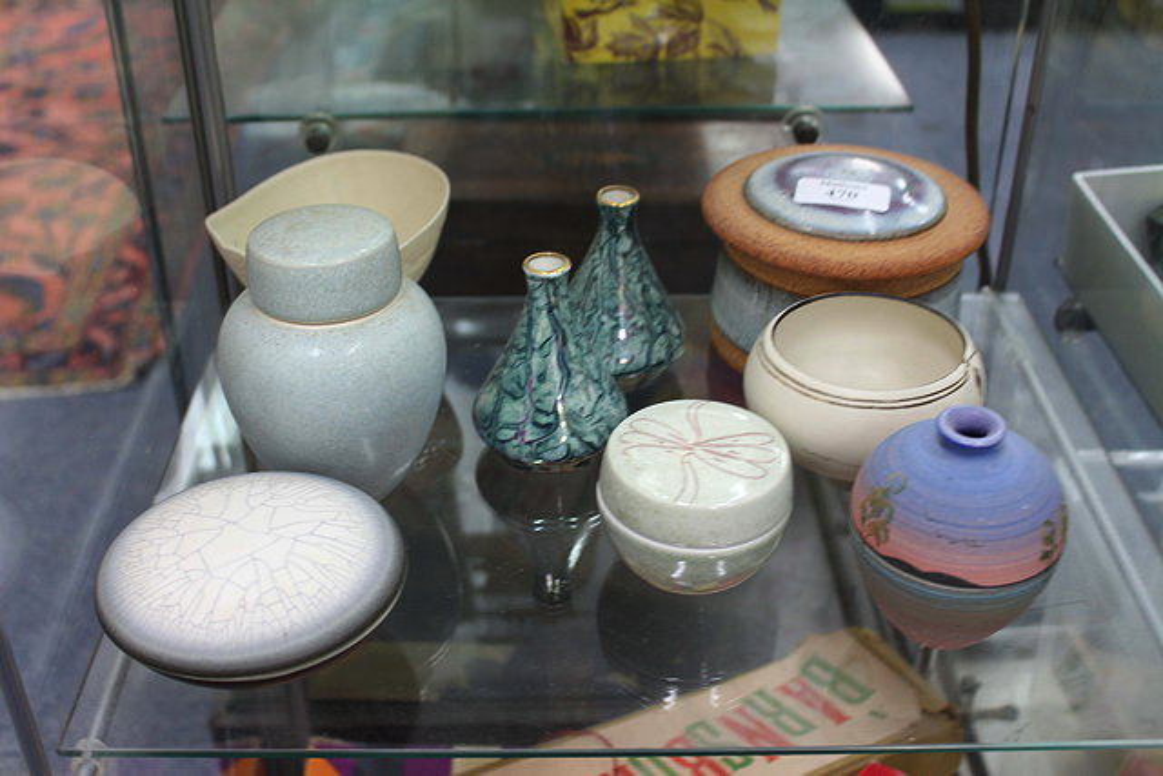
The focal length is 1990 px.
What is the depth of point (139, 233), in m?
1.320
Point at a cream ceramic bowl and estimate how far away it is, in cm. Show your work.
Location: (346, 186)
Edge pixels: (206, 218), (451, 191)
Apparent span = √((451 − 206)² + (218 − 191)²) = 246 px
Physical span ≈ 15.3 cm
Distance from the camera = focal length × physical span ÷ apparent span = 1990 × 15.3 ÷ 246 = 123.8 cm
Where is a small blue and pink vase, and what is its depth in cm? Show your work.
Location: (956, 526)
Edge pixels: (938, 647), (974, 407)
Apparent span = √((974 − 938)² + (647 − 407)²) = 243 px
Physical span ≈ 12.0 cm
Distance from the camera = focal length × physical span ÷ apparent span = 1990 × 12.0 ÷ 243 = 98.3 cm
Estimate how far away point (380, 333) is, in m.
1.043
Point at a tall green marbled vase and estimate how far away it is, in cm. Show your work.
Location: (547, 380)
Edge pixels: (547, 253), (547, 467)
Apparent span = 467 − 253 = 214 px
Physical span ≈ 11.7 cm
Distance from the camera = focal length × physical span ÷ apparent span = 1990 × 11.7 ÷ 214 = 108.8 cm
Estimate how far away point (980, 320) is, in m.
1.318
